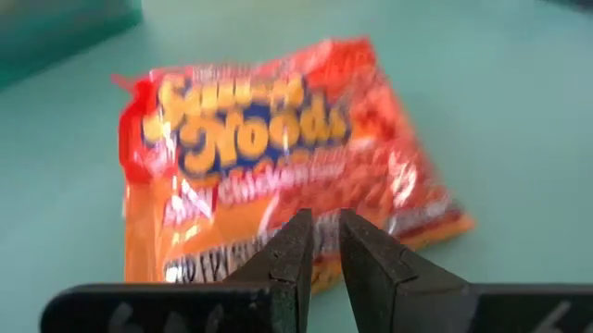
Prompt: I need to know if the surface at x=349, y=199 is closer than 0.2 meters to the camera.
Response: yes

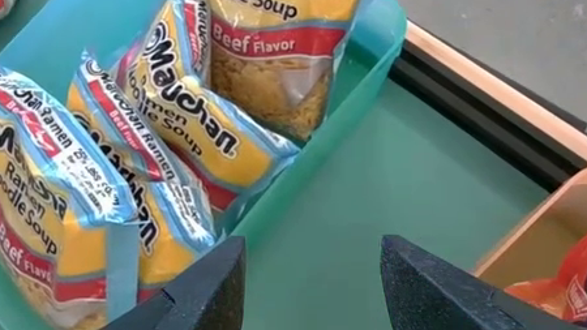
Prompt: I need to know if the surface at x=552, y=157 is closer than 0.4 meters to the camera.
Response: yes

